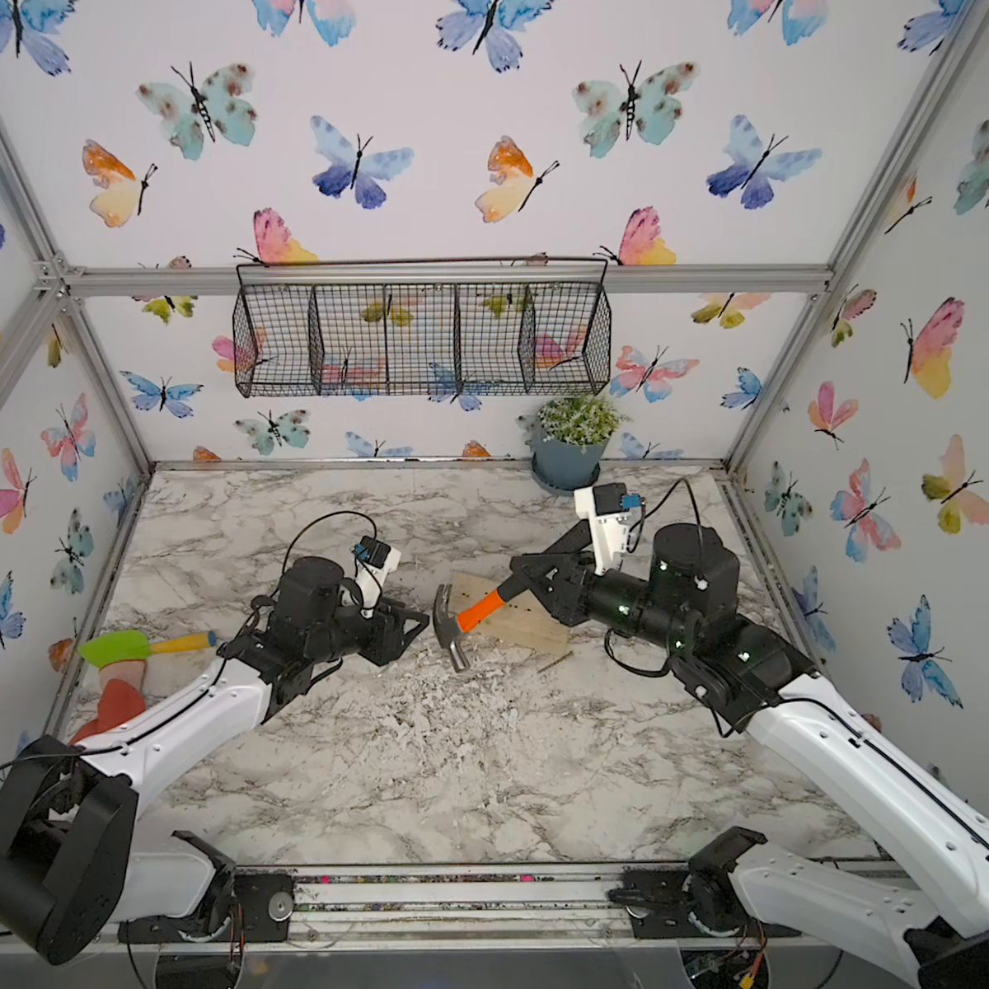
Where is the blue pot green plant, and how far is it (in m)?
(568, 435), 1.098 m
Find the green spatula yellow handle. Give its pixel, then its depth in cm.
(108, 649), 99.1 cm
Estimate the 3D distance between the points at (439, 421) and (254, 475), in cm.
37.9
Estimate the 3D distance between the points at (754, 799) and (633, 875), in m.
0.207
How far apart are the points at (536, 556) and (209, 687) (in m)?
0.356
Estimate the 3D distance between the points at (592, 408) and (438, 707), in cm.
56.5
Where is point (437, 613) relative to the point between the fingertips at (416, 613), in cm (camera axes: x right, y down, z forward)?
2.5, -0.8, -5.3
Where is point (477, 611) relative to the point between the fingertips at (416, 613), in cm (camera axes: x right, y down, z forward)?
7.2, -1.5, -9.4
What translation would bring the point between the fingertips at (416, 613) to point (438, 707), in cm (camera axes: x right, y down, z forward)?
3.3, 15.1, 8.6
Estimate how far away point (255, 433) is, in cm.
122.7
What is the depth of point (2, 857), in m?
0.425
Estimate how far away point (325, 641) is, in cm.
70.1
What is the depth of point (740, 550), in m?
1.112
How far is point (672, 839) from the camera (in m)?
0.808
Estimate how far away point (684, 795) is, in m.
0.843
